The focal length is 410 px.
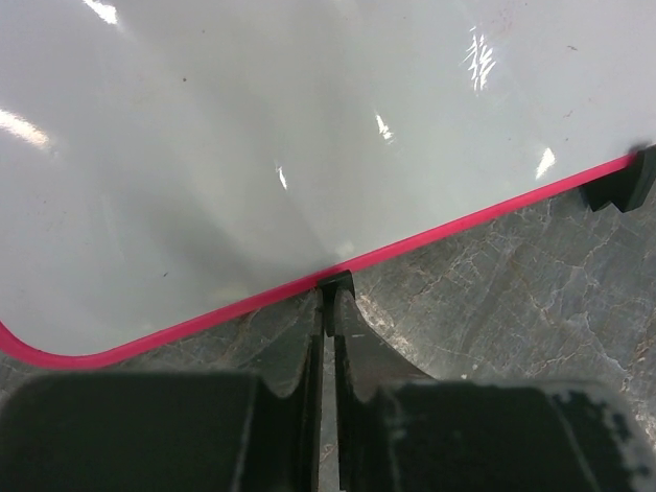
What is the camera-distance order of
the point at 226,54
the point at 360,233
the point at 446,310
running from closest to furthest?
1. the point at 226,54
2. the point at 360,233
3. the point at 446,310

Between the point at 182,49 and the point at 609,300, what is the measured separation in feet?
0.74

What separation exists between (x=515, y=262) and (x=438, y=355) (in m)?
0.06

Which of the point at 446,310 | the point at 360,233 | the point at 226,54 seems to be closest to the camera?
the point at 226,54

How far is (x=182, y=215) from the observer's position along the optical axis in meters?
0.13

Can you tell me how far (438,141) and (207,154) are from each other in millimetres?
80

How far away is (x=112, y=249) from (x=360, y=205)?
3.27 inches

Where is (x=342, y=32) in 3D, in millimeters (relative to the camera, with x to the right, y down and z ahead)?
(4, -66, 127)

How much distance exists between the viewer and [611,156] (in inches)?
6.73

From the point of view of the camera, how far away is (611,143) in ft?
0.55

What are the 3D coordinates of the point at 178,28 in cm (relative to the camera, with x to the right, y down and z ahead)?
(-4.2, -6.2, 11.6)

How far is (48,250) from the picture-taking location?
0.12 m

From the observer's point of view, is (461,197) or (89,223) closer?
(89,223)

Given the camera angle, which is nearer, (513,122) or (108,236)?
(108,236)

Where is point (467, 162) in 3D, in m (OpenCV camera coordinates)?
(0.053, -0.032, 0.153)

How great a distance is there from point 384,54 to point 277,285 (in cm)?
8.6

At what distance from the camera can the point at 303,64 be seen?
0.13 meters

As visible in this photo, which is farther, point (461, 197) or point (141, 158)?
point (461, 197)

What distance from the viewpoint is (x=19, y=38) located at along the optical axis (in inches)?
4.26

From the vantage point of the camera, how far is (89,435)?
0.03m

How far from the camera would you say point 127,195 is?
12.5 centimetres

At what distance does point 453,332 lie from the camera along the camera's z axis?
194 mm

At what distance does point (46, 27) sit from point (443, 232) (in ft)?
0.47
